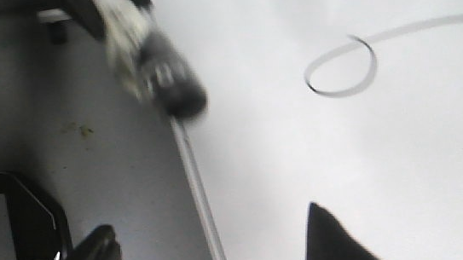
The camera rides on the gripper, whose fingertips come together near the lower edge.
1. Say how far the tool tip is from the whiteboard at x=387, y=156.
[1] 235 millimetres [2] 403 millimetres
[1]
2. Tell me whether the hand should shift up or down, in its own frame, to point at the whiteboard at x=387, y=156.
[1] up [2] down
[2]
